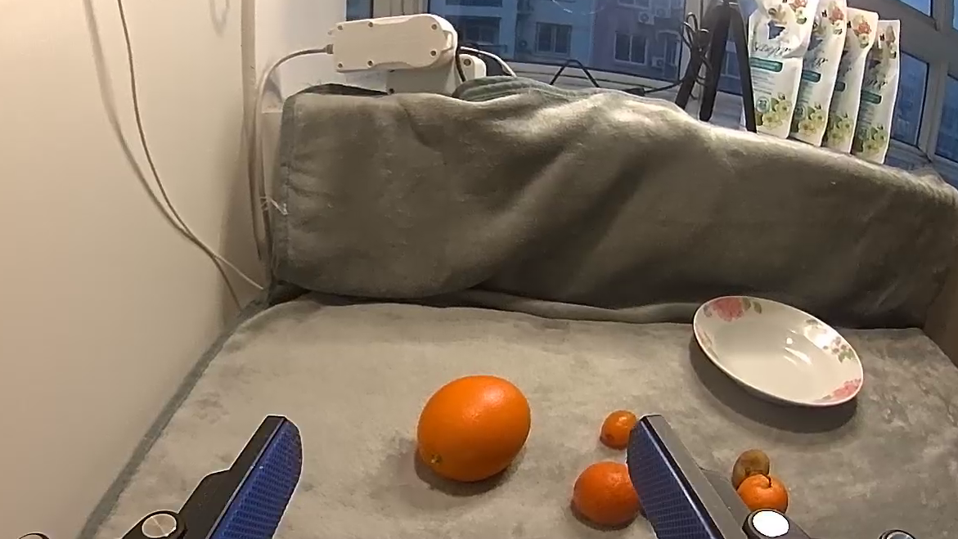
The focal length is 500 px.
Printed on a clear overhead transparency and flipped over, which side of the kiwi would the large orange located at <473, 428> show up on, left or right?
right
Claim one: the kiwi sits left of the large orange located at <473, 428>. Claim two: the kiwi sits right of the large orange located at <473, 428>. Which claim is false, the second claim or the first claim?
the first claim
